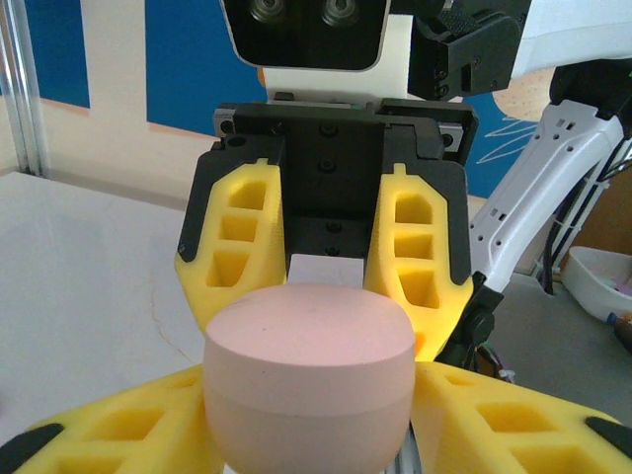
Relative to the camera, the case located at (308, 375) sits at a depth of 6.1 centimeters.
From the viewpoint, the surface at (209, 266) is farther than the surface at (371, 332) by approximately 3.1 centimeters.
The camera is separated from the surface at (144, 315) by 47.5 centimeters.
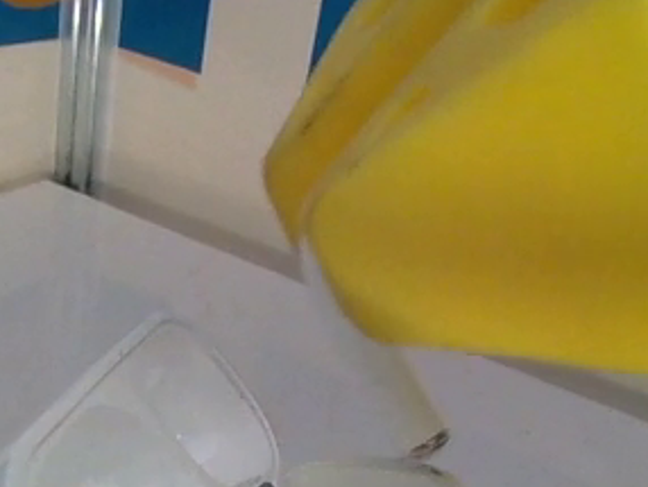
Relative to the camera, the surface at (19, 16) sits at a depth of 82.9 centimeters.
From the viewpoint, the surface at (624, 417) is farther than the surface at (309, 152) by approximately 56.3 centimeters.
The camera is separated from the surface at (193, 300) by 71.2 centimeters.
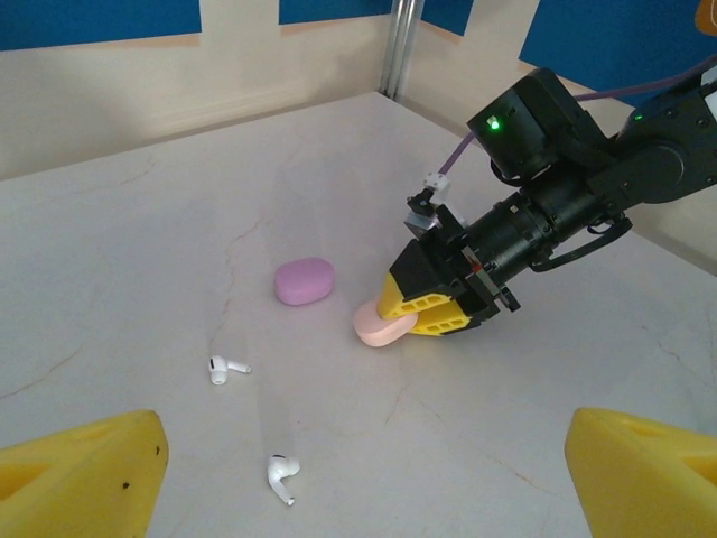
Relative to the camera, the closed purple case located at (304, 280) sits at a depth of 41.4 centimeters.
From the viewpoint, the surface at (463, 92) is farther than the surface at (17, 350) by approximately 45.7 centimeters.
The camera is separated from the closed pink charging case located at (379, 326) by 38.2 centimeters.
